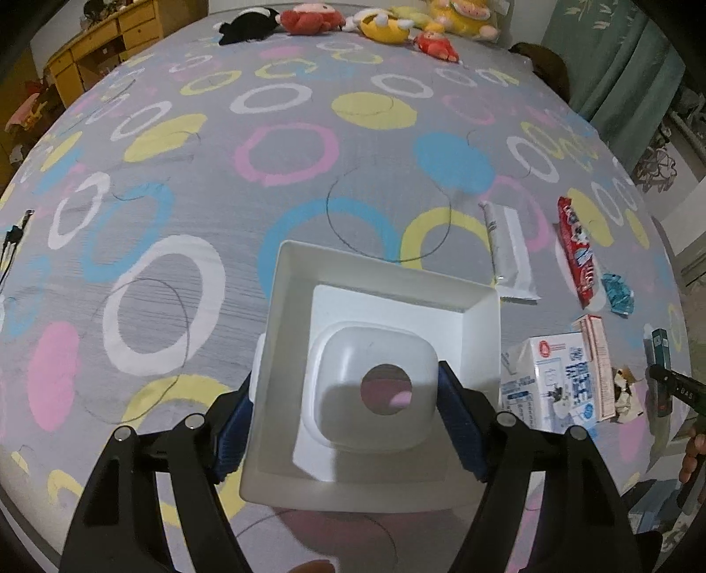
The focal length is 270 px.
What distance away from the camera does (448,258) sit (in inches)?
7.93

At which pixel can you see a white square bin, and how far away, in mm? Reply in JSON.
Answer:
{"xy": [308, 273], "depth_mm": 128}

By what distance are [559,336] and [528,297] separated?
60 millimetres

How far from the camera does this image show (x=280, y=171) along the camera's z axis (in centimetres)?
21.6

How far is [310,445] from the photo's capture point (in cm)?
10.5

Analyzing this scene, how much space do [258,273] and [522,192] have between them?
30.1cm

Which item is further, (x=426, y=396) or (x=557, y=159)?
(x=557, y=159)

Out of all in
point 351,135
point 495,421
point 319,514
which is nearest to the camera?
point 495,421

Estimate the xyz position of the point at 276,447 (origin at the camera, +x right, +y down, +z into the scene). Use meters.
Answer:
(-0.033, 0.067, 0.103)

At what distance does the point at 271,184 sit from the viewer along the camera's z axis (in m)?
0.209

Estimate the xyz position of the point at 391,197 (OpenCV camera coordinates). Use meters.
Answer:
(0.034, -0.084, 0.218)

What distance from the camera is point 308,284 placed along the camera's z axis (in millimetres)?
129

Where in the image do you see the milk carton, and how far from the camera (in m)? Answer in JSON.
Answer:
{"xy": [551, 378], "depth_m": 0.127}

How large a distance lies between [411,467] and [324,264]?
0.106 meters

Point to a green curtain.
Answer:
[618, 57]

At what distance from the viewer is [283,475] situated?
99mm

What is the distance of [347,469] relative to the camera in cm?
10.5

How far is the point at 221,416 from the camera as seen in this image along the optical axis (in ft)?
0.234

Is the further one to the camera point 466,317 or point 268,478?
point 466,317
